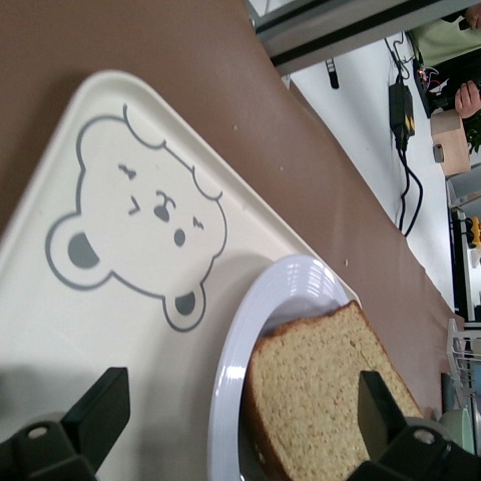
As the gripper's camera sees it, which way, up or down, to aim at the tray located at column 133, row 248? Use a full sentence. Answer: For pointing at the tray located at column 133, row 248, the required shift in the wrist image is up.
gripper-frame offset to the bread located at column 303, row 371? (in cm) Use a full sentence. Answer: Using the gripper's own axes, the move from the fingertips to the bread located at column 303, row 371 is 3.2 centimeters to the right, 2.8 centimeters down and 8.6 centimeters forward.
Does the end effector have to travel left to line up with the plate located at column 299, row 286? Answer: no
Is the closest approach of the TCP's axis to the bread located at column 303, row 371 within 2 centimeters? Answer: no
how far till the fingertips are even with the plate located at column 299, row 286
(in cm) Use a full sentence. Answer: The along-axis distance from the fingertips to the plate located at column 299, row 286 works out to 12.0 centimeters.
